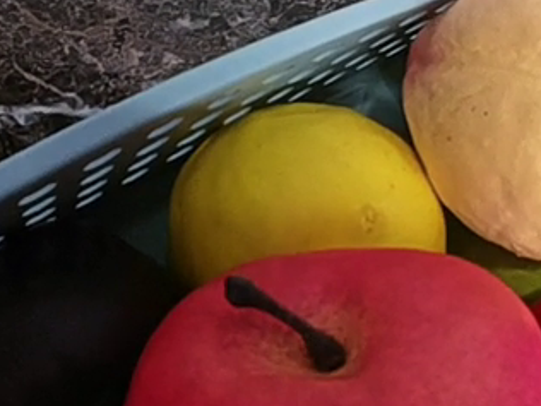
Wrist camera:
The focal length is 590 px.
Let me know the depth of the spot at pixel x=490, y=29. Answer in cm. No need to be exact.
12
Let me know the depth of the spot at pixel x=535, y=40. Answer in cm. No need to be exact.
11
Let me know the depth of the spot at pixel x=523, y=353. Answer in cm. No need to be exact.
8
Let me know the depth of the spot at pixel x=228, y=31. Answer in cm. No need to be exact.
20
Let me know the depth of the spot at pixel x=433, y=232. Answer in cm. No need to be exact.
14
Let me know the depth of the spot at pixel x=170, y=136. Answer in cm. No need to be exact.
14
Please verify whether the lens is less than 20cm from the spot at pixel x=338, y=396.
yes
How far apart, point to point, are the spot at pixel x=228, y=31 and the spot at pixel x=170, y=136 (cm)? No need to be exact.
8
